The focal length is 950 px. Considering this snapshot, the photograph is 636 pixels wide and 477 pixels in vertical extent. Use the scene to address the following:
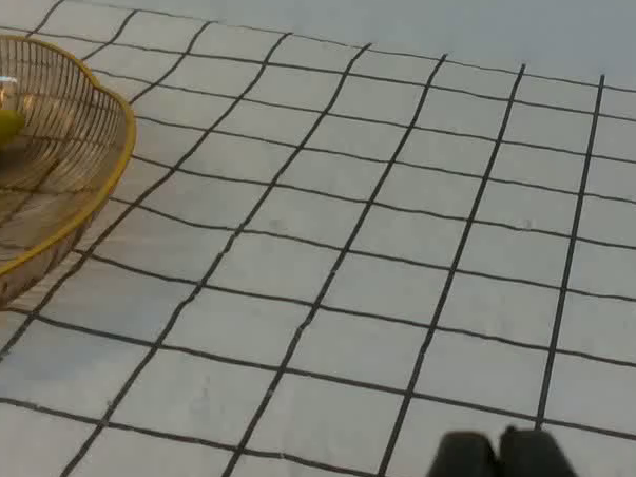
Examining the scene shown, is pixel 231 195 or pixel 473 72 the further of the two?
pixel 473 72

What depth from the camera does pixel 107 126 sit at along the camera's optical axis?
42.4cm

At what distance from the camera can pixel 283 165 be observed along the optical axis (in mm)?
480

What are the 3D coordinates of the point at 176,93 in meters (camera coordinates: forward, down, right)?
(0.540, -0.079, -0.075)

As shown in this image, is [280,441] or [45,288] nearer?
[280,441]

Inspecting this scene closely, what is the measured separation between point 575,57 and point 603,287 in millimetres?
210

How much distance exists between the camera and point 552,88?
54.8 centimetres

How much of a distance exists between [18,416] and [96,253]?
0.095 m

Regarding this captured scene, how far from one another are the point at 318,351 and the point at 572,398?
0.097 metres

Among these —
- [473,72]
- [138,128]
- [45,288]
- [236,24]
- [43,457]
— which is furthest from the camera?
[236,24]

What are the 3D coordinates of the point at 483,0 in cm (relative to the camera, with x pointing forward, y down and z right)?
(55.4, -13.9, 9.6)

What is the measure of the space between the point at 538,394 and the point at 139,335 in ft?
0.499

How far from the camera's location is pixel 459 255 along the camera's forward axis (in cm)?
41.7

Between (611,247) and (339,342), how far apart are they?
138 mm

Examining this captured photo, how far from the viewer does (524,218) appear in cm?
44.0

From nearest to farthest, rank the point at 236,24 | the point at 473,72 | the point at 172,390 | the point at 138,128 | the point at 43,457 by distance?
the point at 43,457 → the point at 172,390 → the point at 138,128 → the point at 473,72 → the point at 236,24

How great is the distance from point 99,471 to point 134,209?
0.503ft

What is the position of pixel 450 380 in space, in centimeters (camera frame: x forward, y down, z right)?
(35.1, 5.3, 4.9)

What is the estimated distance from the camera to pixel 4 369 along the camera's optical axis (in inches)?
14.29

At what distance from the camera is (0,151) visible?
45.1 cm

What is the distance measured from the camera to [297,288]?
1.308 feet

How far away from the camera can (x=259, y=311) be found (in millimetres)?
387

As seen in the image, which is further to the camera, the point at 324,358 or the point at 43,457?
the point at 324,358
